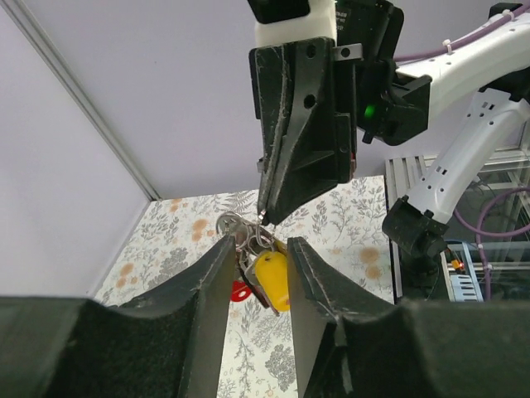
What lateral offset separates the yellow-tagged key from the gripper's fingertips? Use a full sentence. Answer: Relative to the jaws, the side-to-side position of the yellow-tagged key is 0.006 m right.
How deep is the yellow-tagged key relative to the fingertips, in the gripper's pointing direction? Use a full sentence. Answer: The yellow-tagged key lies ahead of the gripper tips, along the gripper axis, by 0.017 m.
